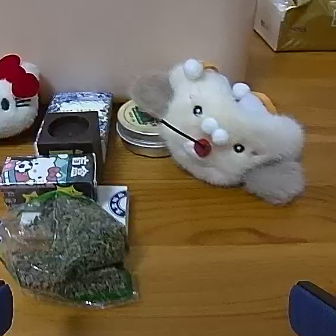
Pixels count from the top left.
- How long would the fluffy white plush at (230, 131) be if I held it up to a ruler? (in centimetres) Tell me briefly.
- 12.2 centimeters.
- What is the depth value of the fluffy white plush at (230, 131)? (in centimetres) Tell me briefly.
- About 24.1 centimeters.
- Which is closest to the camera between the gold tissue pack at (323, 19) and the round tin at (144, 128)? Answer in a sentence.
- The closer one is the round tin.
